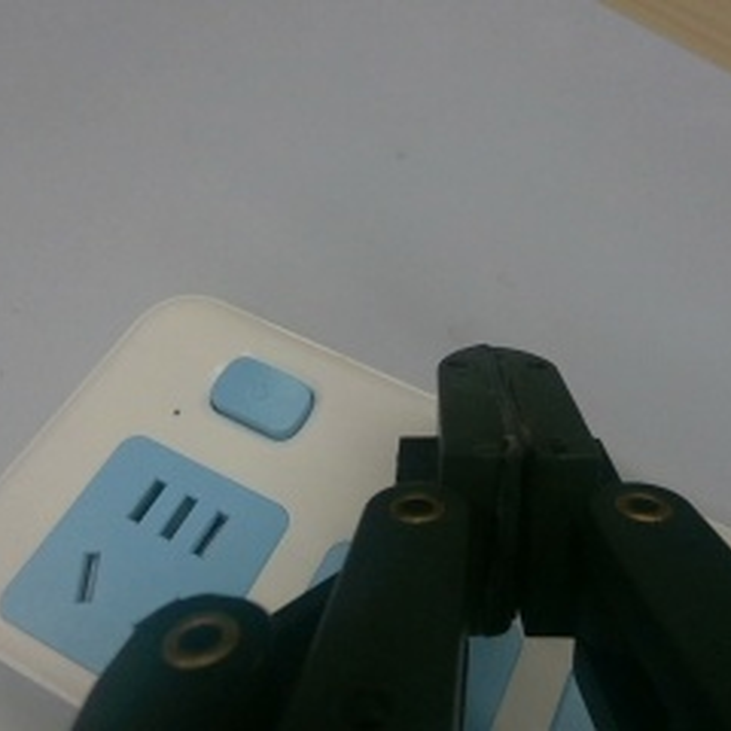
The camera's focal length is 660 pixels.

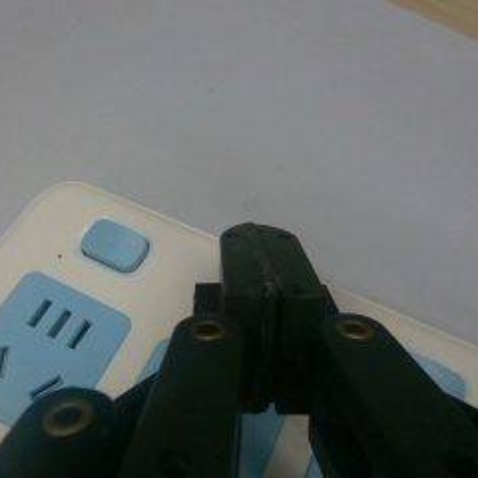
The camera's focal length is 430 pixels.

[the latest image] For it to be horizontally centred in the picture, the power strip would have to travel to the right.
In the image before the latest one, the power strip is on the left.
